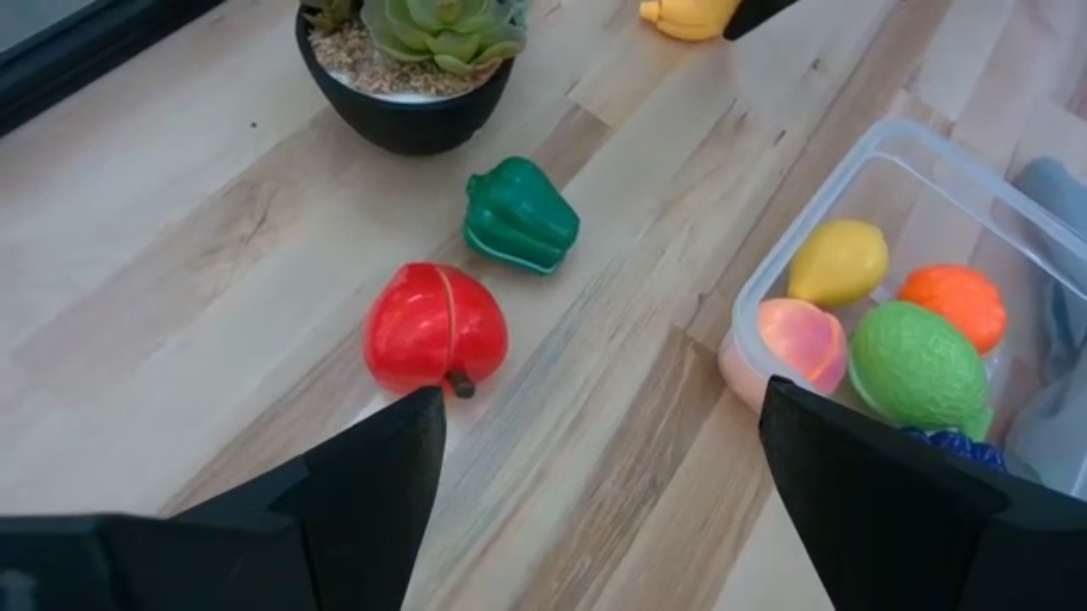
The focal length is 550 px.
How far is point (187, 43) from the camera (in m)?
0.302
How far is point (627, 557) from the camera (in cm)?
24.1
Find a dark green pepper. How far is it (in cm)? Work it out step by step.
Position in the image: (522, 214)
Endpoints: (466, 194), (577, 232)
Size in pixels = √((577 − 466)² + (232 − 194)²) = 117 px
Physical size ≈ 5.5 cm
Distance = focal length × physical size ÷ size in pixels = 550 × 5.5 ÷ 117 = 25.9 cm
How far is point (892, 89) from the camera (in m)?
0.382
